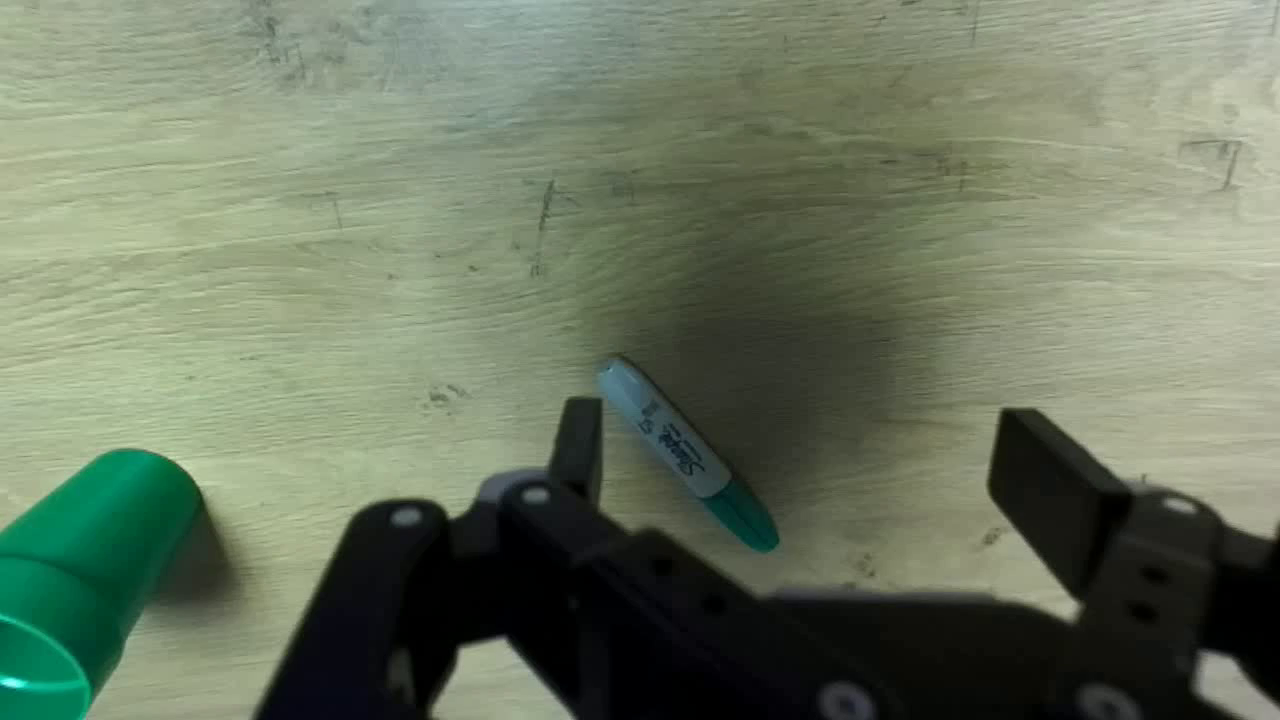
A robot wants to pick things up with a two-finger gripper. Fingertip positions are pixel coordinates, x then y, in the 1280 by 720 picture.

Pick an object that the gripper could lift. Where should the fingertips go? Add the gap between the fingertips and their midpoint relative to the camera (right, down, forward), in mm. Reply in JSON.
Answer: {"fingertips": [[662, 486], [735, 438]], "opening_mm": 45, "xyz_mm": [26, 51, 368]}

